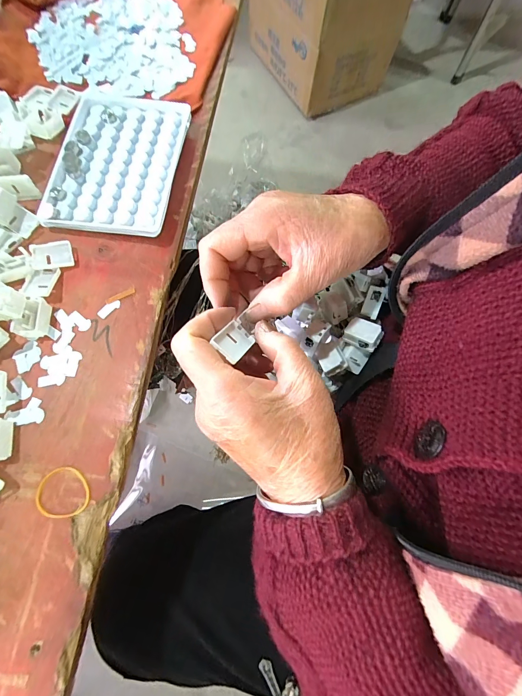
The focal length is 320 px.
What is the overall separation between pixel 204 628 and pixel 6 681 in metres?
0.12

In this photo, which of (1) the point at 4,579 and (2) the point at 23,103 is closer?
(1) the point at 4,579

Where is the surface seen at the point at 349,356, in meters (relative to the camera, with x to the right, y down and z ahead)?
(0.073, 0.007, 0.262)

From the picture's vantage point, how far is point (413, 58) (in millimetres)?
1090

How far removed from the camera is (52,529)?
0.19 meters

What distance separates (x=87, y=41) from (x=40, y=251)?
23.5 centimetres

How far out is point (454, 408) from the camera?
16.2cm

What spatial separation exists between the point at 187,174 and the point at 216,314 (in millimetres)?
153

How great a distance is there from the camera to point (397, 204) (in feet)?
0.66

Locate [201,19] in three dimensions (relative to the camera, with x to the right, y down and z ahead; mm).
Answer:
(-60, -330, 318)

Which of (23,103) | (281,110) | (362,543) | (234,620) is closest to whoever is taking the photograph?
(362,543)

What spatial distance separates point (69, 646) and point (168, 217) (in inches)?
10.90

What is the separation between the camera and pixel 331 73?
2.899ft

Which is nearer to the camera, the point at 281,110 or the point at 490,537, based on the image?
the point at 490,537

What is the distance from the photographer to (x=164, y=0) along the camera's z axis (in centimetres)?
32.8

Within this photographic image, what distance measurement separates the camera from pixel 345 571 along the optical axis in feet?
0.50

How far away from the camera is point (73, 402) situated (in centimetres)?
20.9

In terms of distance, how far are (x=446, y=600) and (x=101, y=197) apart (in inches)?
12.64

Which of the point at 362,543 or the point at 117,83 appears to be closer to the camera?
the point at 362,543

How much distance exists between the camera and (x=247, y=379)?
16.5 cm

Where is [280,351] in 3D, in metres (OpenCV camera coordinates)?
(0.011, 0.002, 0.183)

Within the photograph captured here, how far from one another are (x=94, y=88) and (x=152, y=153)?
106mm

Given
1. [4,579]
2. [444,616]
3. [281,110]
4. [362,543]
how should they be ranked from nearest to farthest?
[444,616] < [362,543] < [4,579] < [281,110]
